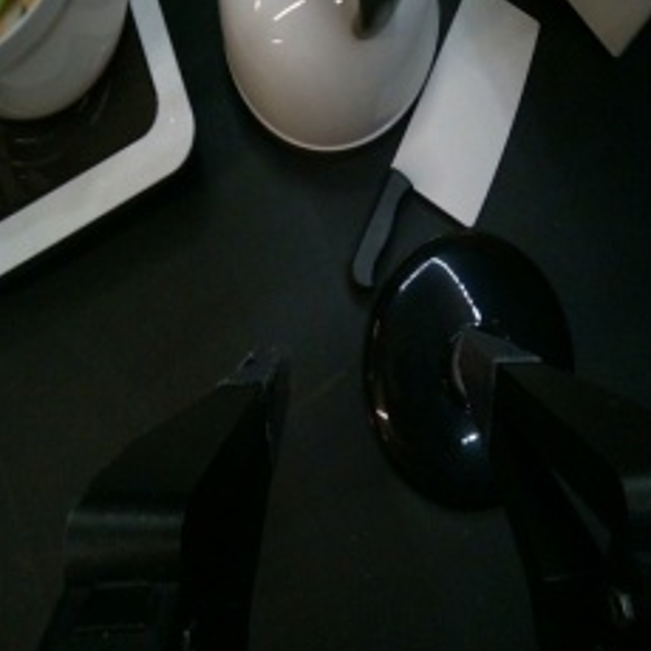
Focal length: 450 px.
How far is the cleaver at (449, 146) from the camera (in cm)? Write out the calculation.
True size ≈ 4.9 cm
Edge pixels: (408, 129), (497, 166)
Size in pixels = sqrt((497 - 408)^2 + (166 - 129)^2) = 96 px
Distance from the camera = focal length * true size / size in pixels = 450 * 4.9 / 96 = 23.0 cm
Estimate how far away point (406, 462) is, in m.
0.220
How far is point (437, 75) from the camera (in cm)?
23.6
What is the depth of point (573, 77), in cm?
24.2
